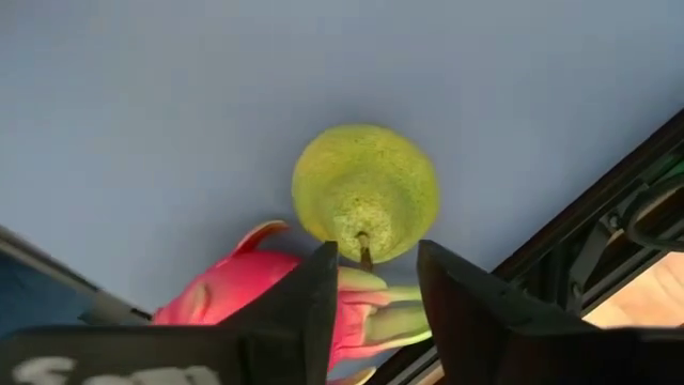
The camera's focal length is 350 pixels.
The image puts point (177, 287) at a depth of 0.241 m.
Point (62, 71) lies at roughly 0.186 m from the camera.
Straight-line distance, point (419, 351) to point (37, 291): 0.272 m.
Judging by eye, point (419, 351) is 0.266 m from the camera.
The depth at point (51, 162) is 0.202 m.
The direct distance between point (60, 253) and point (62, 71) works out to 0.116 m.
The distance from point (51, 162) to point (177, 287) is 0.108 m.
